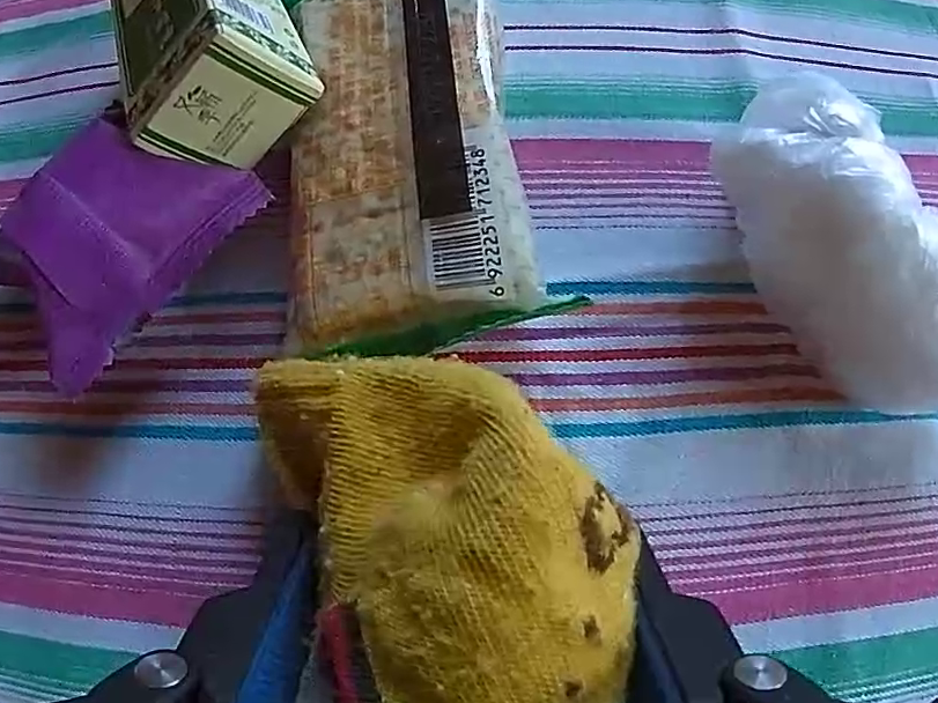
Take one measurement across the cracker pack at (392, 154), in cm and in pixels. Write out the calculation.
Real size ≈ 4.4 cm
Opposite edges: (293, 166), (510, 141)
Apparent size = √((510 − 293)² + (166 − 141)²) = 218 px
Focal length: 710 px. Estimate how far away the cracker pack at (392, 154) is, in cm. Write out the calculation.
Depth = focal length × real size ÷ apparent size = 710 × 4.4 ÷ 218 = 14.3 cm
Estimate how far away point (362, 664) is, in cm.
8.4
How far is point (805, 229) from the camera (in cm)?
11.7
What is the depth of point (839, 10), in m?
0.17
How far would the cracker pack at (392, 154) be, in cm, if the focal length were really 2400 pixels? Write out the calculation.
Depth = focal length × real size ÷ apparent size = 2400 × 4.4 ÷ 218 = 48.4 cm
